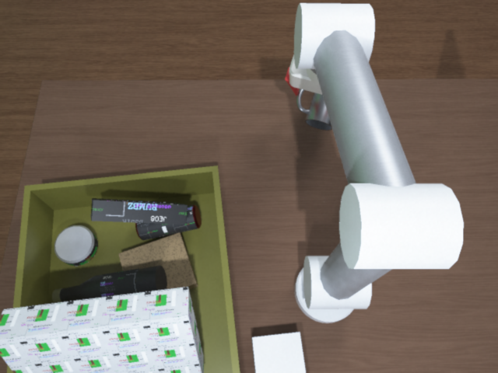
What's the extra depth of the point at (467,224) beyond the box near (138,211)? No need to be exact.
21 centimeters

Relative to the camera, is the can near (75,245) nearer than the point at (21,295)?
no

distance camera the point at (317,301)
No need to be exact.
76 centimeters

